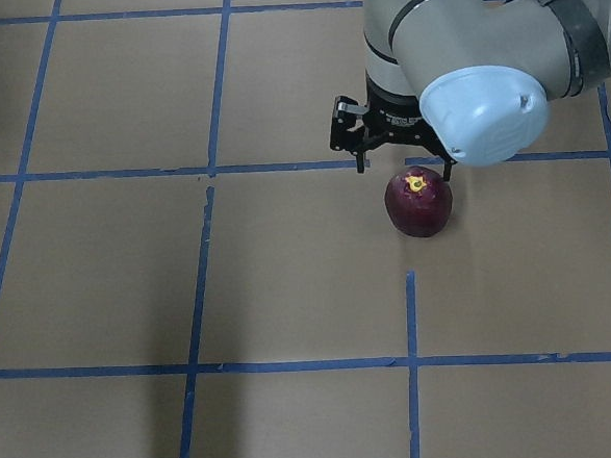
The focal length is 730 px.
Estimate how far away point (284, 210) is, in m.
0.867
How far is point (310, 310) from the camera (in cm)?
81.5
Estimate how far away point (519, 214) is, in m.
0.846
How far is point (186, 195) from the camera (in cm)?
88.2
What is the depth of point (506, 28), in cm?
48.1
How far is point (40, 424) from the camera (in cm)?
77.7
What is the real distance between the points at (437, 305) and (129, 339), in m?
0.347
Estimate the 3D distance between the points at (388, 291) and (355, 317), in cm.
4.8
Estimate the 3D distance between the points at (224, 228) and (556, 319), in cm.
39.7
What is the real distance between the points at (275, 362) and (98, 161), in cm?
34.5
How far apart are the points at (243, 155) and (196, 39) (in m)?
0.195
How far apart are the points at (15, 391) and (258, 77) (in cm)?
46.1
